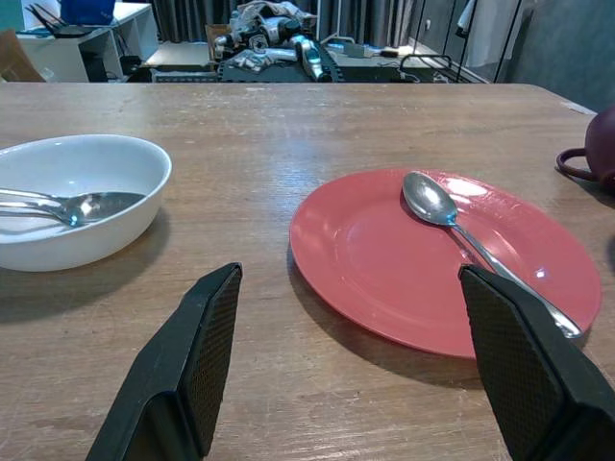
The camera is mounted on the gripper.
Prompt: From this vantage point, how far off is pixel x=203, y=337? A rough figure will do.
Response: 0.08 metres

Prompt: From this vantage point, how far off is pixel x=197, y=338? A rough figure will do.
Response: 0.08 metres

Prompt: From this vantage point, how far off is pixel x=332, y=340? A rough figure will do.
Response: 0.21 metres

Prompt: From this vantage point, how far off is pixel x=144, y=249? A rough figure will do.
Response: 0.27 metres

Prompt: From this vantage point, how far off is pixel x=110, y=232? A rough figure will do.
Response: 0.23 metres

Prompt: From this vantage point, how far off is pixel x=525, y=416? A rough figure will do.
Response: 0.07 metres

